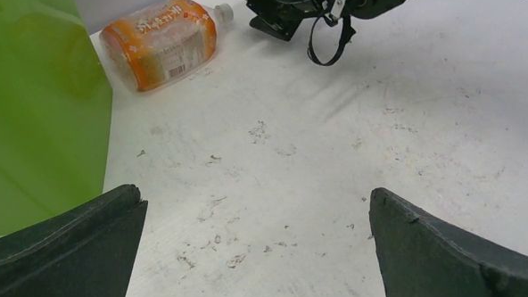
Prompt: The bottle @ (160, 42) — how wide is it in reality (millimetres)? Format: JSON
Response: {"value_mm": 110}

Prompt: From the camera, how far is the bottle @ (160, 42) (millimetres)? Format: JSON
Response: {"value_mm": 527}

